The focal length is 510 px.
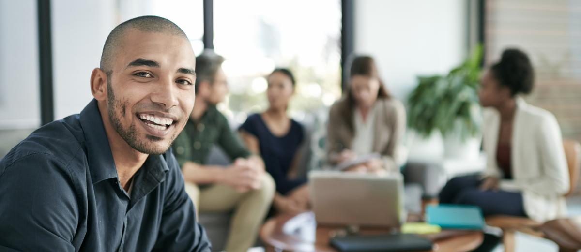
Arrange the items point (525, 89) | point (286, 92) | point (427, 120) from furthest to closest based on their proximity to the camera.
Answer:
1. point (427, 120)
2. point (286, 92)
3. point (525, 89)

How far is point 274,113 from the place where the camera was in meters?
3.18

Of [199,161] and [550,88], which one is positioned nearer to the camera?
[199,161]

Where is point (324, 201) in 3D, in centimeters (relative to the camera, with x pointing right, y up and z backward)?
(13, -30, -204)

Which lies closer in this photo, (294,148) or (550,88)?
(294,148)

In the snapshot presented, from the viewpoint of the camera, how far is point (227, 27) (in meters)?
4.02

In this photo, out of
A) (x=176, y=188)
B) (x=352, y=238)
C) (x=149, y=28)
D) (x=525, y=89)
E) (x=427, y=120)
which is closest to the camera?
(x=149, y=28)

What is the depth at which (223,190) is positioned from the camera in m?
2.69

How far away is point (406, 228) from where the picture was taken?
2008 millimetres

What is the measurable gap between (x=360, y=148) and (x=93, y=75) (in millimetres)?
2269

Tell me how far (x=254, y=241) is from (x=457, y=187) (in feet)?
3.79

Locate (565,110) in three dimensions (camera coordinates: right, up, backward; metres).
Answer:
(2.50, 0.14, -4.64)

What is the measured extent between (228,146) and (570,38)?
11.6 feet

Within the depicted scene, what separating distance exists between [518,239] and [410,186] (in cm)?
104

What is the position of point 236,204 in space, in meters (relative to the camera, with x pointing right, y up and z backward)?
(-0.29, -0.42, -2.73)

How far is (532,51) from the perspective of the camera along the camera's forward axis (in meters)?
4.67

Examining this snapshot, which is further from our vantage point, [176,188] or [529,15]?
[529,15]

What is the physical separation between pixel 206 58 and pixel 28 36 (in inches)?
38.5

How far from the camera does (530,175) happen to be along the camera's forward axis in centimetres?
247

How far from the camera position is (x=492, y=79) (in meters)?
2.60

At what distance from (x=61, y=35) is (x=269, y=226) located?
1672 mm

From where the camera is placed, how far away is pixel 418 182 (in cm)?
325

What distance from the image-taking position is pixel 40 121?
9.44ft
